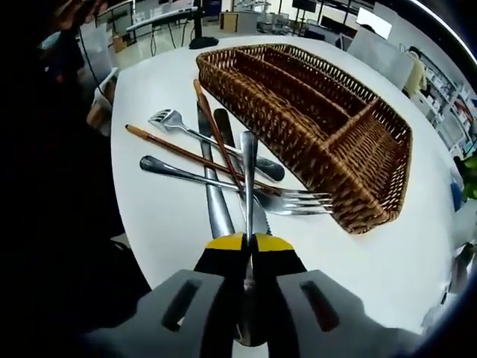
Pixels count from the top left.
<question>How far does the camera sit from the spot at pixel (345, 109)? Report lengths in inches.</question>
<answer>About 8.8 in</answer>
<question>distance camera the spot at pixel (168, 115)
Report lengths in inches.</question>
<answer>About 7.1 in</answer>
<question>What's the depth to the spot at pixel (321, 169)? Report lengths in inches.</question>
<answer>About 5.1 in</answer>
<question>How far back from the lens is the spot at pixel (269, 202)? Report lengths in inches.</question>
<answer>About 5.5 in</answer>
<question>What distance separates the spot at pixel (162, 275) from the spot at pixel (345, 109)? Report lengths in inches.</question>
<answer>About 13.3 in</answer>
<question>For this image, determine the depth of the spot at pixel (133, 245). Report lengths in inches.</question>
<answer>About 4.3 in</answer>
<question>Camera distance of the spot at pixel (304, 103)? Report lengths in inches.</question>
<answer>About 7.8 in</answer>
